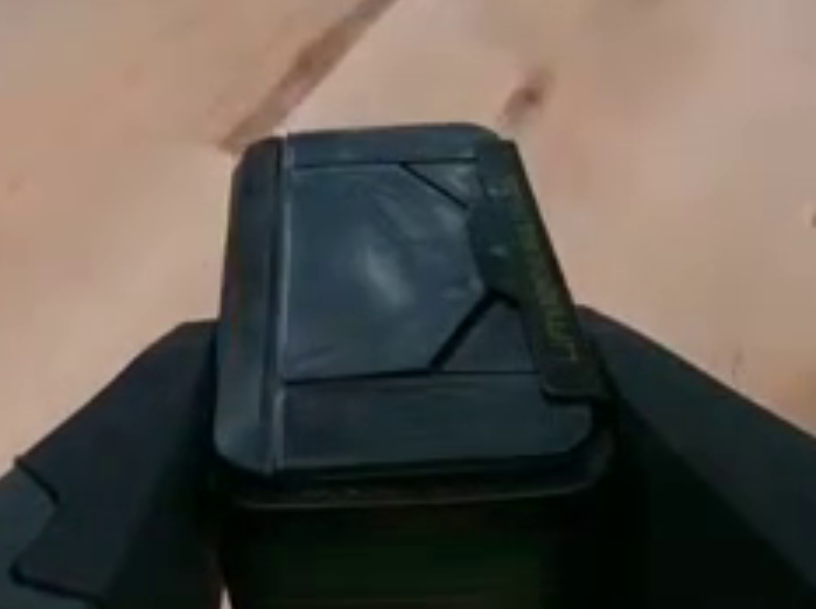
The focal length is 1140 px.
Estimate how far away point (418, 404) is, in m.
0.087
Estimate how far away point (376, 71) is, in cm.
29.4
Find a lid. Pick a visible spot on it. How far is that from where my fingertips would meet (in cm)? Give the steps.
Where the fingertips would meet: at (373, 371), depth ~ 11.0 cm
Lid: at (411, 383), depth ~ 8.9 cm
Forward = object depth - fingertip depth = 8.9 - 11.0 = -2.1 cm
Right of the fingertips ~ 0.1 cm
Down from the fingertips ~ -0.3 cm
Distance = sqrt(forward**2 + right**2 + down**2) = sqrt((-2.1)**2 + 0.1**2 + (-0.3)**2) = 2.1 cm
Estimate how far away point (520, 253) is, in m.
0.102
